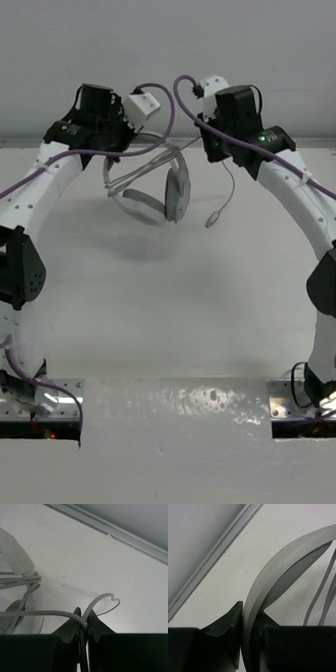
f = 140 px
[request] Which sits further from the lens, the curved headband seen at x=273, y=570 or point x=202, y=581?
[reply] Point x=202, y=581.
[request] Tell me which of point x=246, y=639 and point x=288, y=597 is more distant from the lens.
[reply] Point x=288, y=597.
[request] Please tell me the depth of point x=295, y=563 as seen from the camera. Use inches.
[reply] 3.6 in.
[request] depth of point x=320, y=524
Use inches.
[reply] 13.0 in.
